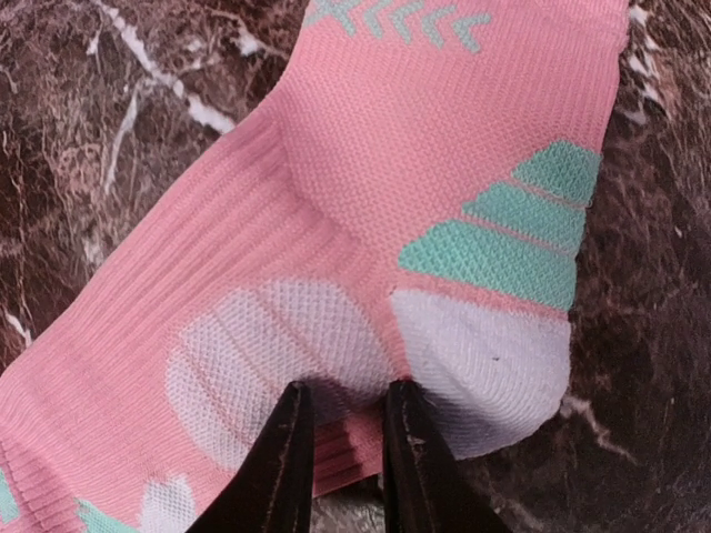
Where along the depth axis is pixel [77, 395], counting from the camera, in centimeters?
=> 10.0 centimeters
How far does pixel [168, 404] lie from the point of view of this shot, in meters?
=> 0.094 meters
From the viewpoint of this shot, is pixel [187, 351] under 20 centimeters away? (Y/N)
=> Y
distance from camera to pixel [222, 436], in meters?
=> 0.092 meters
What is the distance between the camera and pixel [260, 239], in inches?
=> 3.5 inches
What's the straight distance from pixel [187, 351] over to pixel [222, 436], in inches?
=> 1.0 inches
